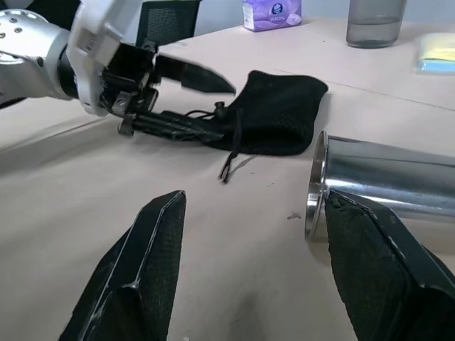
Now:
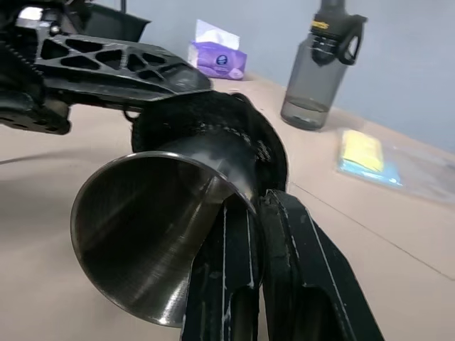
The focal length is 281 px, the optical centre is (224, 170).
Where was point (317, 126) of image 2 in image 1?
[389, 40]
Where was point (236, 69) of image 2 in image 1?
[293, 14]
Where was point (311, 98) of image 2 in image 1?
[377, 12]
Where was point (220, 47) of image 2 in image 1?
out of view
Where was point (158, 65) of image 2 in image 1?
moved
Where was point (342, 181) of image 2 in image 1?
[424, 80]
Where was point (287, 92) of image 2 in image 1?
[350, 15]
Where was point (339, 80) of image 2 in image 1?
out of view
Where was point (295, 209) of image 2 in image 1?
on the gripper
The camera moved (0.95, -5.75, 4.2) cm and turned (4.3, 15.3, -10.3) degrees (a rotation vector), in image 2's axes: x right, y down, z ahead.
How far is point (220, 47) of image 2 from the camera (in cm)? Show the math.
Same point in image 1: out of view, so can't triangulate
Depth by eye ≈ 63.0 cm
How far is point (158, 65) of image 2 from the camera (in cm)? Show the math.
Same point in image 1: it moved, so can't triangulate
Depth by eye ≈ 11.2 cm
